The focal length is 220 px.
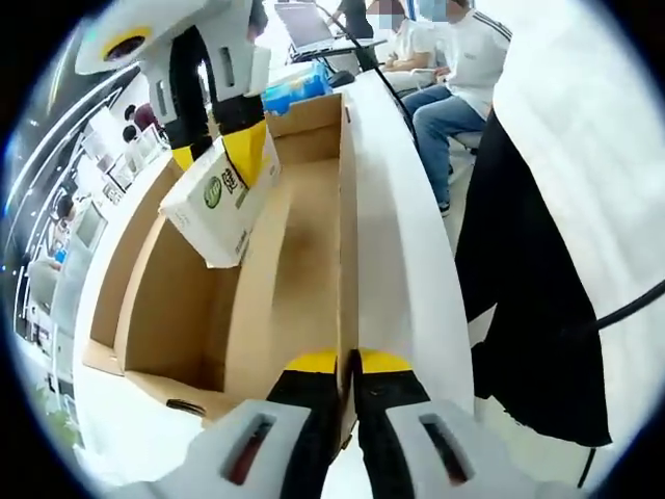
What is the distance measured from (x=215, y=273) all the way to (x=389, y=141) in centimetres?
27.9

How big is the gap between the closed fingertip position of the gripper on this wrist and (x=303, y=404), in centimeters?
6.4

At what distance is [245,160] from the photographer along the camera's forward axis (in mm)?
123

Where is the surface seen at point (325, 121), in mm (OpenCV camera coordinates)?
(-22, -160, 229)

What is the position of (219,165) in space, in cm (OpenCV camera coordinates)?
(-7.8, -5.6, 11.4)

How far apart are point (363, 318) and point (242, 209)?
0.401 feet

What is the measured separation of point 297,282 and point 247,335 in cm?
6.7

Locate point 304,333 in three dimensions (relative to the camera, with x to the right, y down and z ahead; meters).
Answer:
(-0.031, 0.062, 0.166)

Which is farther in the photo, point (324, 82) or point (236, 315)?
point (324, 82)

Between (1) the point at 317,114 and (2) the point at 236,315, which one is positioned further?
(1) the point at 317,114

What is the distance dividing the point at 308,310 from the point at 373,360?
0.093 meters

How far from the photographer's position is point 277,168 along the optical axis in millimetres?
188

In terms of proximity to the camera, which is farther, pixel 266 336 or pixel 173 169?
pixel 173 169

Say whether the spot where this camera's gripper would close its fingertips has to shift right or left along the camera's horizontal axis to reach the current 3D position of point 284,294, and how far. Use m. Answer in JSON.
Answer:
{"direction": "left", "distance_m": 0.050}

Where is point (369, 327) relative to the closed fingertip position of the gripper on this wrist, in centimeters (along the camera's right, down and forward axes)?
(2.2, 0.6, 3.8)

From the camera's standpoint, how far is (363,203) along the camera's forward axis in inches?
8.87

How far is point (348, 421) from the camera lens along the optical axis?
0.081 metres

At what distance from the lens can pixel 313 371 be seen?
8.1 centimetres

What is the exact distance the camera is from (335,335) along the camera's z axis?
0.161 m

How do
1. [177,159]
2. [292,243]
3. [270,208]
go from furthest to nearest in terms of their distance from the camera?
[270,208]
[292,243]
[177,159]

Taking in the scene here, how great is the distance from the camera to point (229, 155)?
11.8 cm

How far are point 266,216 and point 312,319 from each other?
0.446 feet

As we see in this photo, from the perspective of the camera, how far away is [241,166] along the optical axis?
0.127 meters

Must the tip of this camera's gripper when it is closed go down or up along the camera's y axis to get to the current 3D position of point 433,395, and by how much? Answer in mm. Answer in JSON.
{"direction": "down", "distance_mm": 51}

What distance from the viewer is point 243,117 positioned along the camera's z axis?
0.323 feet

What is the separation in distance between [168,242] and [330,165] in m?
0.210

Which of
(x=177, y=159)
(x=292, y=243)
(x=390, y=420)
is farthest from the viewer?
(x=292, y=243)
